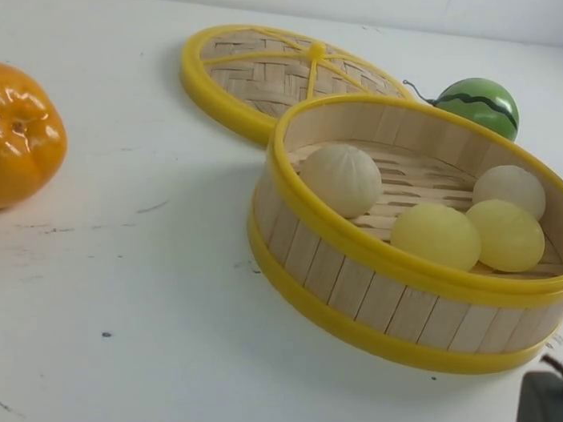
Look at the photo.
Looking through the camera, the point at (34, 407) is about 32.0 cm away.
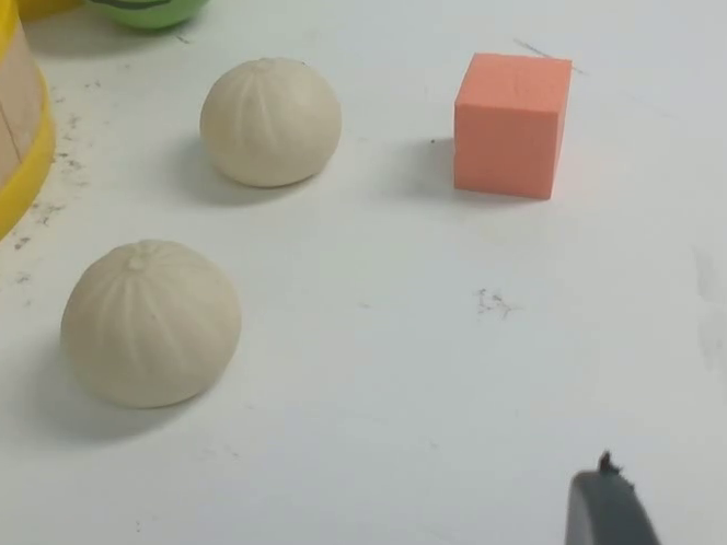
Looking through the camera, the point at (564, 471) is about 26.6 cm away.
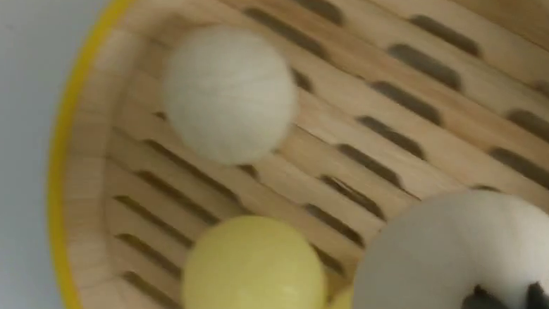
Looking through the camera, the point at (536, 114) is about 23.5 cm away.
